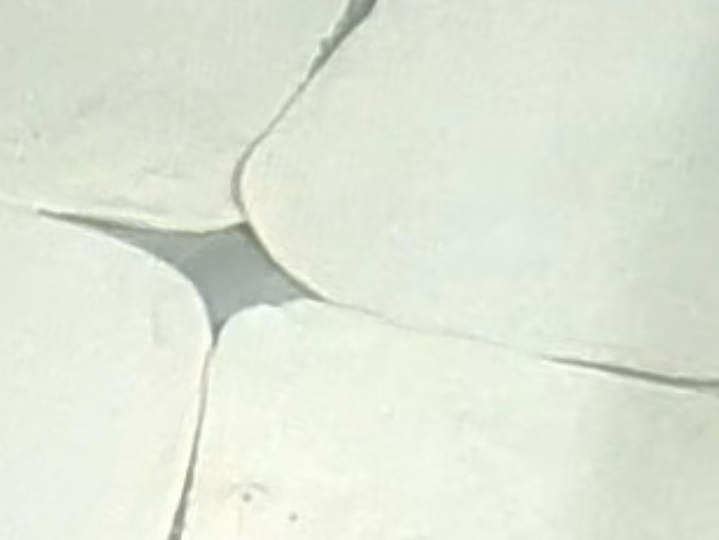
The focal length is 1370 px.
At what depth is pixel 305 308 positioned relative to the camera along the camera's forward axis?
0.359 m

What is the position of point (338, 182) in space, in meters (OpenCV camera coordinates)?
(-0.006, -0.024, 0.384)

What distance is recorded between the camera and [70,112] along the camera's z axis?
384mm

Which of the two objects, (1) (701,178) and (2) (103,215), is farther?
(1) (701,178)

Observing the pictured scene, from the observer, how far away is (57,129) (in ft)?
1.244

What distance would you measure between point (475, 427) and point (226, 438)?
6.2 cm

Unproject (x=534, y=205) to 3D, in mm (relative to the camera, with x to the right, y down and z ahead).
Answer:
(46, -17, 391)

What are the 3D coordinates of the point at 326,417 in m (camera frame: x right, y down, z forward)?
(-0.008, 0.036, 0.342)

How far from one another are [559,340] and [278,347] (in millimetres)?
73

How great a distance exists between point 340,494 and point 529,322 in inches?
2.85

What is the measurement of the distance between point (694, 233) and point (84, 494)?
18.0cm

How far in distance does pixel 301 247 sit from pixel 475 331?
0.164 ft

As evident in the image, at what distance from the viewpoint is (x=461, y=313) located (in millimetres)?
369

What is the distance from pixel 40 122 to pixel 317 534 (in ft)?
0.465

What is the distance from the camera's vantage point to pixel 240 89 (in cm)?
39.7

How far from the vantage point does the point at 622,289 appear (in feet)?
1.240

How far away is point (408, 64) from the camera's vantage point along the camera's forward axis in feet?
1.348

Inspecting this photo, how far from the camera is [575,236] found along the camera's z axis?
0.387 meters

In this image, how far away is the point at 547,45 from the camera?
1.377ft
